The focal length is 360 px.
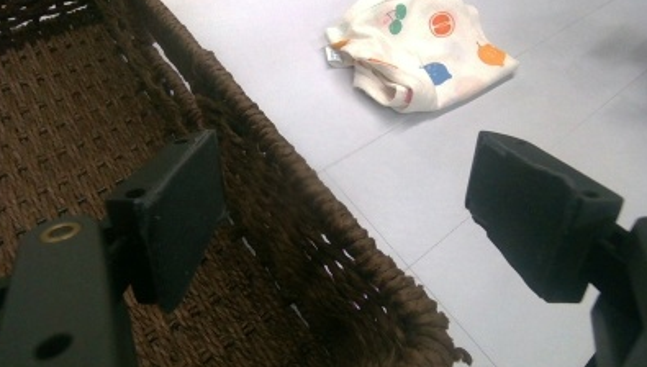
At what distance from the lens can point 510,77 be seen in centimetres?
34.6

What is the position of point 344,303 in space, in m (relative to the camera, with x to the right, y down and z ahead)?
(0.008, 0.046, 0.136)

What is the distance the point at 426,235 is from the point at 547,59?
0.264 meters

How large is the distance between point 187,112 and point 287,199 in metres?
0.103

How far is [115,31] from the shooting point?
0.921 ft

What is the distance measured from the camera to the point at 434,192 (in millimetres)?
261

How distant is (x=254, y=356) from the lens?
0.624 feet

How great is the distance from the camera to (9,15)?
0.285 meters

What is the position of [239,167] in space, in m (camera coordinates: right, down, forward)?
(-0.040, -0.007, 0.170)

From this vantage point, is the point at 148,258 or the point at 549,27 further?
the point at 549,27

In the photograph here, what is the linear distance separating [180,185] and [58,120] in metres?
0.238

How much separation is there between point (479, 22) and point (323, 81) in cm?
18.5

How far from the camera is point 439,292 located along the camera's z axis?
0.222 metres

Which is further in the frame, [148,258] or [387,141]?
[387,141]

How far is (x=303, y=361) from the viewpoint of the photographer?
0.192 m

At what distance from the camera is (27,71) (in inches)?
10.84

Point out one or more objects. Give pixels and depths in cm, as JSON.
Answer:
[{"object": "basket", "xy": [46, 128], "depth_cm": 25.0}]

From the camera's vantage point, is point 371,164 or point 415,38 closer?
point 371,164
